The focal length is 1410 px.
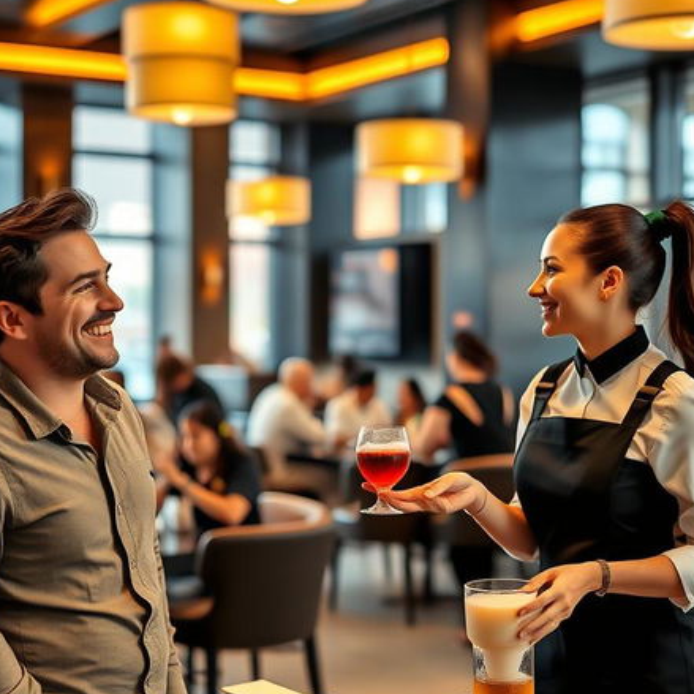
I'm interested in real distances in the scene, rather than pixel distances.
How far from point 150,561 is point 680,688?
902 mm

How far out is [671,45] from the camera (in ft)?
18.2

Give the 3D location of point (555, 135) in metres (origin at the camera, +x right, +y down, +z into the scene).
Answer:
(1.51, -1.53, 10.20)

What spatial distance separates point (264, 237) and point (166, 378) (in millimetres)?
6665

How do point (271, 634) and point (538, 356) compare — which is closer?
point (271, 634)

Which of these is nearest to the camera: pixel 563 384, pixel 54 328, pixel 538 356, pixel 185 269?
pixel 54 328

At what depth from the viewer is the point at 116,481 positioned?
2126 millimetres

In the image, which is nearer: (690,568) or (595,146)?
(690,568)

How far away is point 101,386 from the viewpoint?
2275mm

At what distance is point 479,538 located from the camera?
259 inches

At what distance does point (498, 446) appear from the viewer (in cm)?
695

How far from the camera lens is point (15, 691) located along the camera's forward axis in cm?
192

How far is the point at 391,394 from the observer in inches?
528

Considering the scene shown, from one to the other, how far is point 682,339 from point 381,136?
263 inches

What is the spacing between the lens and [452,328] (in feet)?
33.0

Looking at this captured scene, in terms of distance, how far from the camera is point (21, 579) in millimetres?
2013

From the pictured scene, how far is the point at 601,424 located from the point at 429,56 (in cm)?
862

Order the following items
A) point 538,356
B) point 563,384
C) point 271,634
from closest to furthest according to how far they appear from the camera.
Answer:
1. point 563,384
2. point 271,634
3. point 538,356

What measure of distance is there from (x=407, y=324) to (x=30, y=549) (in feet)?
37.5

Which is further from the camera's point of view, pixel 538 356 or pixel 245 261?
pixel 245 261

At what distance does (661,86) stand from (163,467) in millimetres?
6531

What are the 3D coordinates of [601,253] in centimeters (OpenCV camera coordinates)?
(43, -16, 240)

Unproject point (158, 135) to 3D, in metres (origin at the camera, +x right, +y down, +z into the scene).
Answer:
(-1.75, -1.97, 13.15)
